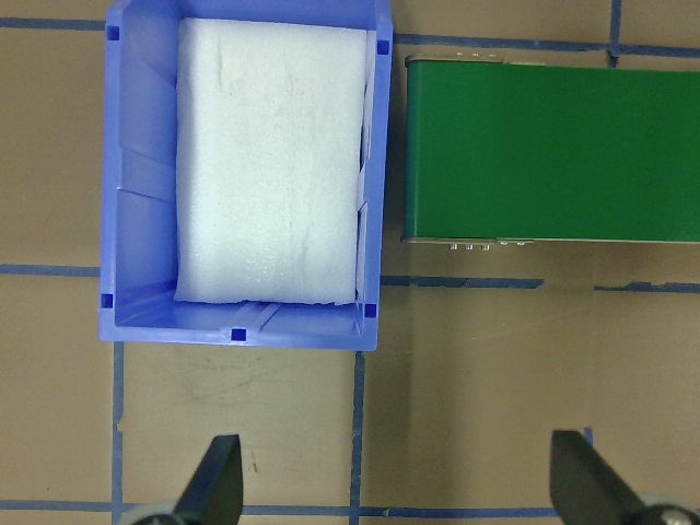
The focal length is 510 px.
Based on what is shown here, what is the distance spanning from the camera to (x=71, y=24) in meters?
0.50

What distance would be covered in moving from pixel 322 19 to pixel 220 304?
0.29 m

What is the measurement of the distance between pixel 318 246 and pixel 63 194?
0.27m

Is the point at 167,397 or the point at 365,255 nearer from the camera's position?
the point at 365,255

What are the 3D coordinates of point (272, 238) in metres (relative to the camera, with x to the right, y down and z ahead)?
(-0.082, -0.024, 0.483)

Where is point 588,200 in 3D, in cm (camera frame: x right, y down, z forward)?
(20.7, -5.7, 45.8)

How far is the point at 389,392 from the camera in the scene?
530mm

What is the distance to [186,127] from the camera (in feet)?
1.55

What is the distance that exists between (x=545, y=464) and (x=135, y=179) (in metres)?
0.49

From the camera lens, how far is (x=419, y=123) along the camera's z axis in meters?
0.45

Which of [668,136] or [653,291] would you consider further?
[653,291]

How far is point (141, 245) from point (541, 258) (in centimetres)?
37.7

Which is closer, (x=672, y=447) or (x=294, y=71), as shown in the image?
(x=294, y=71)

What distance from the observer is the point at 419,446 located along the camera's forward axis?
538 mm

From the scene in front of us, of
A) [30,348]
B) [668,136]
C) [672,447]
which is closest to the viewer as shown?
[668,136]

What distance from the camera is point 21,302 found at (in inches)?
20.00

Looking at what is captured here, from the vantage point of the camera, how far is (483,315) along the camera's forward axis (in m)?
0.52

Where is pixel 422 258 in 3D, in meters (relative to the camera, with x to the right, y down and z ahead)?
(0.064, -0.005, 0.515)

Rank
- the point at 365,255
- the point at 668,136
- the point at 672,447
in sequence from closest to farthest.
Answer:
the point at 365,255
the point at 668,136
the point at 672,447

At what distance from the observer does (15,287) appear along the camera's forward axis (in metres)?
0.51

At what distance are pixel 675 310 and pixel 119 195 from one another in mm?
541

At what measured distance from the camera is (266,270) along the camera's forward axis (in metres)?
0.48

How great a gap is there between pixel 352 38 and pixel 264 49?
8.4 cm
